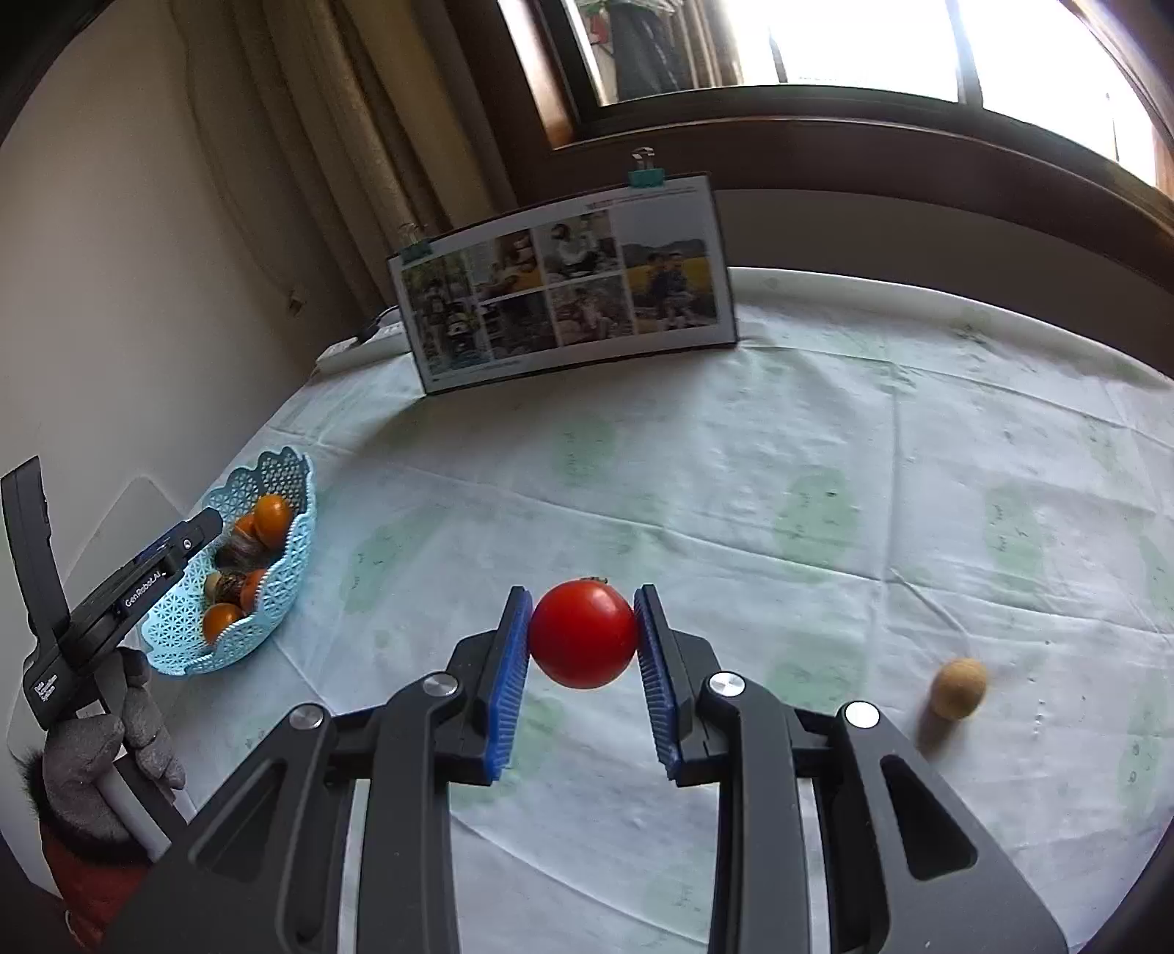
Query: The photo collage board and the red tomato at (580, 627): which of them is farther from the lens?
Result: photo collage board
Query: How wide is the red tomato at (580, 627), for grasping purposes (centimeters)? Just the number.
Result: 2.8
